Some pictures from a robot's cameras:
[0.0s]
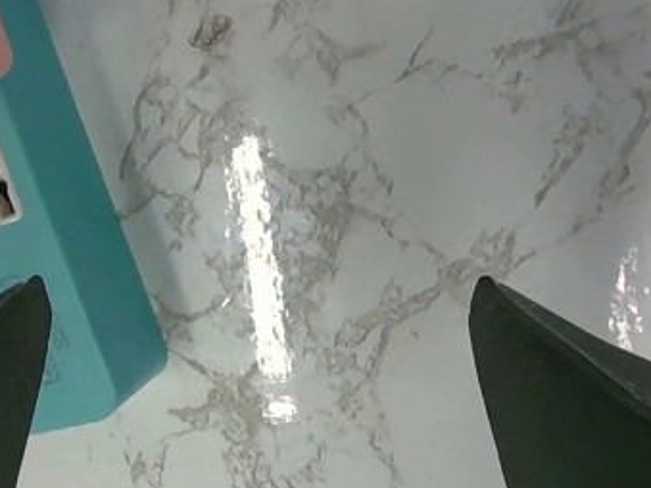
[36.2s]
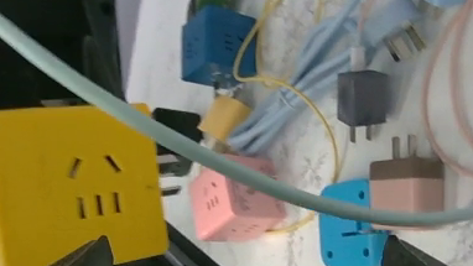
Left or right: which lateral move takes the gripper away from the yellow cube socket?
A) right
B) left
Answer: A
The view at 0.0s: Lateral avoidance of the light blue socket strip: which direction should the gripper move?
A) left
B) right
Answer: B
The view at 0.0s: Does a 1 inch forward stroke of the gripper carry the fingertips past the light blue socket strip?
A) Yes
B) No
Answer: B
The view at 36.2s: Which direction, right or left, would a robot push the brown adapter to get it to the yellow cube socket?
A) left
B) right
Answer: A
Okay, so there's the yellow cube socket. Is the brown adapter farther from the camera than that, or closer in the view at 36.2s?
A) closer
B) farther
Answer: B
